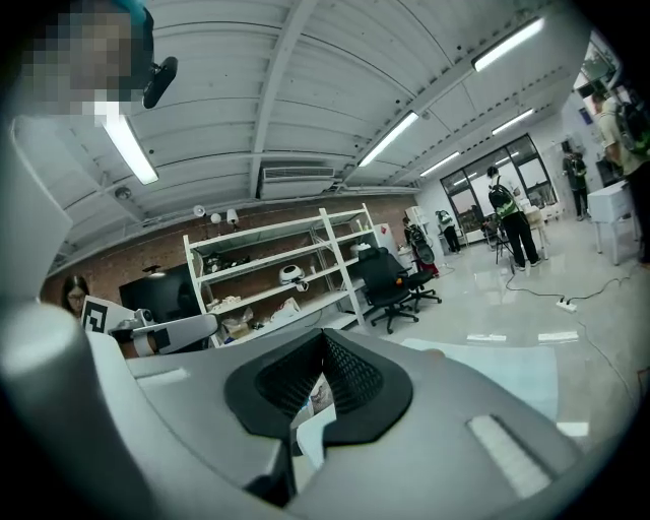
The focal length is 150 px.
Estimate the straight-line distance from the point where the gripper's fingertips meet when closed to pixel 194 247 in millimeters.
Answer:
2108

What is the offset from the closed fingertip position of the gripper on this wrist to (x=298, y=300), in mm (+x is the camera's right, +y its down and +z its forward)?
(-473, 742, 2501)

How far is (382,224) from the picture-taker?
308.8 centimetres

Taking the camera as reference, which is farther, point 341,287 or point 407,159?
point 407,159

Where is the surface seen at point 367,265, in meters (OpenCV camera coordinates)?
(0.650, 0.168, 2.343)

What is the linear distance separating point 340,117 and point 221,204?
7.256 ft

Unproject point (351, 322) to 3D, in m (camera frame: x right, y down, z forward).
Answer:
(0.453, 1.161, 2.487)

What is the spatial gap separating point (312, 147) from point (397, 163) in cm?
245.2

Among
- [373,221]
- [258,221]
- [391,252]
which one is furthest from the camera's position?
[373,221]

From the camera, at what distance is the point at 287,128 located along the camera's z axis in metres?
1.600

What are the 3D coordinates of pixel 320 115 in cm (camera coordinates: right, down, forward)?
(-6.3, -175.3, 153.5)

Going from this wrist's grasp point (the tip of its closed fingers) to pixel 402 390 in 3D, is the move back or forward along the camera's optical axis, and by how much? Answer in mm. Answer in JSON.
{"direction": "back", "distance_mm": 48}

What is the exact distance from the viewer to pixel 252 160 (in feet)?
5.609

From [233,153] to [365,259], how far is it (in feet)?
7.828

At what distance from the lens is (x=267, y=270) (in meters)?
2.465

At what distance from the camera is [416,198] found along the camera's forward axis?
16.875 feet

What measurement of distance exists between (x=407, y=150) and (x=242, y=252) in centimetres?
400.5

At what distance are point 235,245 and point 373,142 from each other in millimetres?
2862

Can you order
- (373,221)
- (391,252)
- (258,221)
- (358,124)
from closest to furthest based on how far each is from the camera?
1. (358,124)
2. (258,221)
3. (391,252)
4. (373,221)

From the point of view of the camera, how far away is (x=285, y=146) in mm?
1905

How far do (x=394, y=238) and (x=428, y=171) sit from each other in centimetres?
211.0

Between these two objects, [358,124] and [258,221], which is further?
[258,221]

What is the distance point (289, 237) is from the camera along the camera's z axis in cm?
276.0

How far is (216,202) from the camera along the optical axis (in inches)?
95.81

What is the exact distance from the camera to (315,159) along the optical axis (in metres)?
2.422

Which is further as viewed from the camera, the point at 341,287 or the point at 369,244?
the point at 369,244

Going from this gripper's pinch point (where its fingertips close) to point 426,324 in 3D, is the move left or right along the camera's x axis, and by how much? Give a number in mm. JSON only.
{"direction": "right", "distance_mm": 1250}
